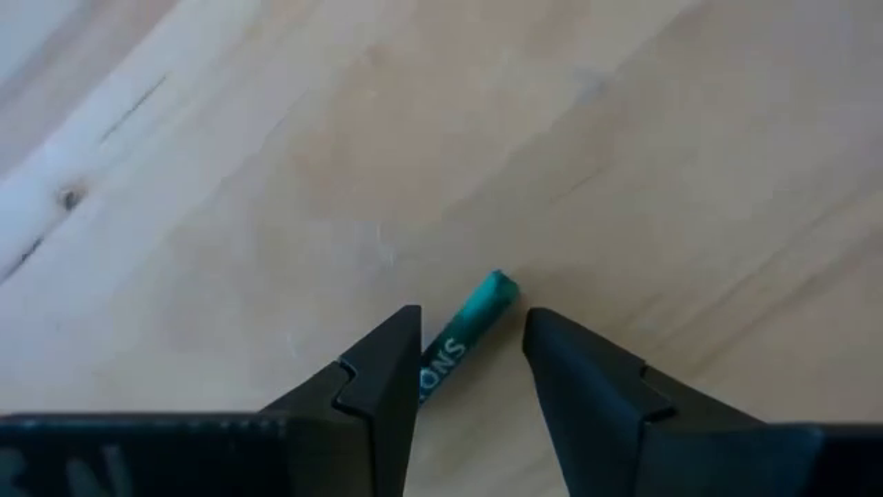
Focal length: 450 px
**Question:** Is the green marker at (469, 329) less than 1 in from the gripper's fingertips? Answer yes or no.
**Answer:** yes

